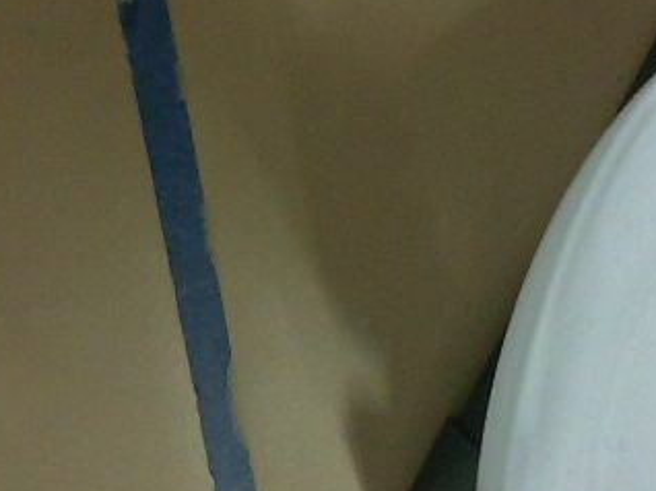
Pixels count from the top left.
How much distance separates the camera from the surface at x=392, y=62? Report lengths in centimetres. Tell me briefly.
I'd estimate 20.7 centimetres.

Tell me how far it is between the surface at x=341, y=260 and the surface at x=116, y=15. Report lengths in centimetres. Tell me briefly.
approx 7.2 centimetres

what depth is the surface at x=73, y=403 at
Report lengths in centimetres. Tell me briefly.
Depth: 21.7 centimetres.

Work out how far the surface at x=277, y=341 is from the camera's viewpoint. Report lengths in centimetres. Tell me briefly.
Looks like 22.3 centimetres.

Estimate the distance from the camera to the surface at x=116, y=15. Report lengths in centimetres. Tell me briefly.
Roughly 19.3 centimetres from the viewpoint.

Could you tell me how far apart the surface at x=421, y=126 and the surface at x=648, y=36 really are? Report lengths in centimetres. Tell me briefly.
approx 5.8 centimetres

